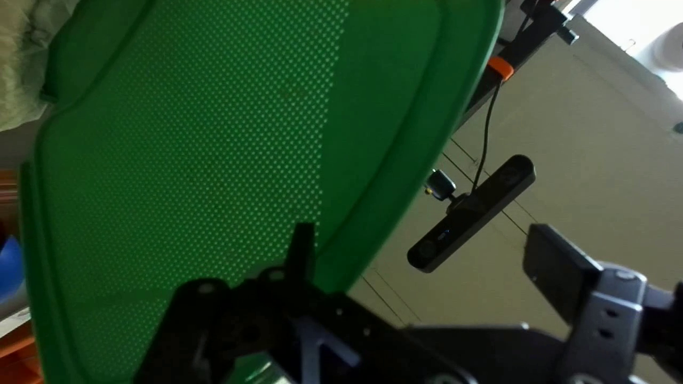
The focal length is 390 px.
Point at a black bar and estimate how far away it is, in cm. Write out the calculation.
Position in the image: (471, 213)
Edge pixels: (411, 264), (530, 159)
Size in the image = √((530 − 411)² + (264 − 159)²) = 159 px
Actual size ≈ 17.0 cm
Distance from the camera = focal length × actual size / size in the image = 390 × 17.0 / 159 = 41.7 cm
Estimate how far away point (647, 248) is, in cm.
101.9
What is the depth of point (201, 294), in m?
0.10
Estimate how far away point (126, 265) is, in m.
0.21
